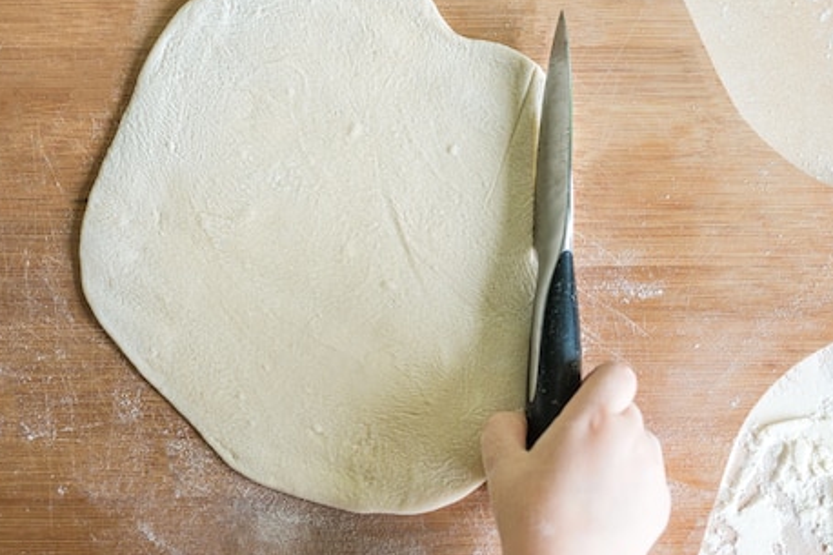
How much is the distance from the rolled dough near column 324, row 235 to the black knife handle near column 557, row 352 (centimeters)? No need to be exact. ~11 cm
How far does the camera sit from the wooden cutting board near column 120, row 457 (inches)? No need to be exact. ~22 in
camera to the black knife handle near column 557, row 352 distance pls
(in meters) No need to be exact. ~0.52 m
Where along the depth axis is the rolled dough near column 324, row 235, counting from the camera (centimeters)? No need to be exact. ~56 cm
